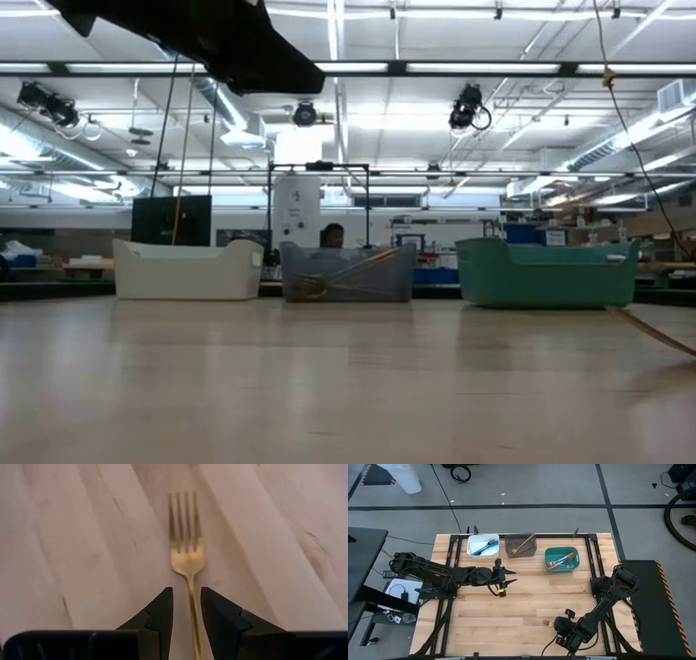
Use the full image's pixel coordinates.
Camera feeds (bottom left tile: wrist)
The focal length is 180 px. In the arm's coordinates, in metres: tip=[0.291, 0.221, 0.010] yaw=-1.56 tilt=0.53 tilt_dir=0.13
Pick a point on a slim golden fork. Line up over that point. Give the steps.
Slim golden fork: at (186, 550)
Where the gripper would land: (189, 592)
Error right in the picture ≈ -0.002 m
Error up in the picture ≈ 0.031 m
Picture right, in the arm's axes = (cos(yaw), sin(yaw)) = (cos(-1.56), sin(-1.56)) = (0.011, -1.000)
Picture up, in the arm's axes = (-sin(yaw), cos(yaw)) = (1.000, 0.011)
Move = error right × picture right + error up × picture up = -0.002 × (0.011, -1.000) + 0.031 × (1.000, 0.011) = (0.031, 0.002) m
New position = tip + move = (0.291, 0.221) + (0.031, 0.002) = (0.322, 0.223) m
Distance to move = √(0.031² + 0.002²) = 0.031 m
Lined up to begin with (within 0.02 m)? 0.031 ≥ 0.02, so no
